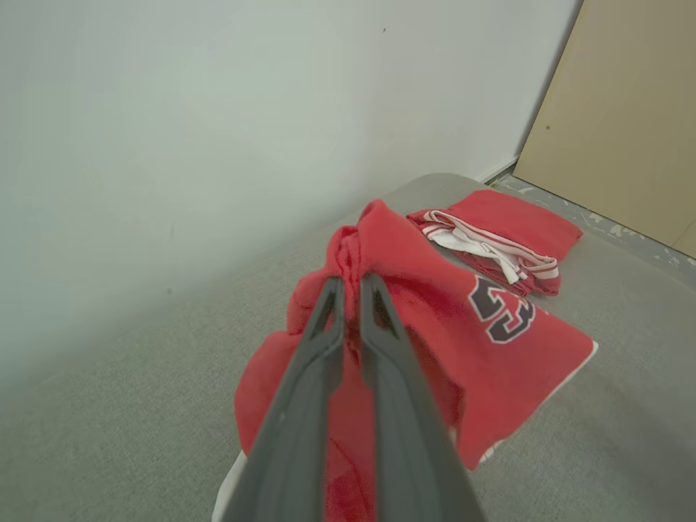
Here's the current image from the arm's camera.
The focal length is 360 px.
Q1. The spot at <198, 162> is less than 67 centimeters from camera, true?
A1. yep

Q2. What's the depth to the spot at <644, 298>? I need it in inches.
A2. I'd say 18.7 inches.

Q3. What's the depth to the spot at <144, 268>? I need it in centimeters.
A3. I'd estimate 44.3 centimeters.

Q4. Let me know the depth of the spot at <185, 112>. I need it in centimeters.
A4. Around 40.2 centimeters.

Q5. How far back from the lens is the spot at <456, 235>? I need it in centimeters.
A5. Somewhere near 50.1 centimeters.

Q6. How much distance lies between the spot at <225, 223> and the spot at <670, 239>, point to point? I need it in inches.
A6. Approximately 53.9 inches.

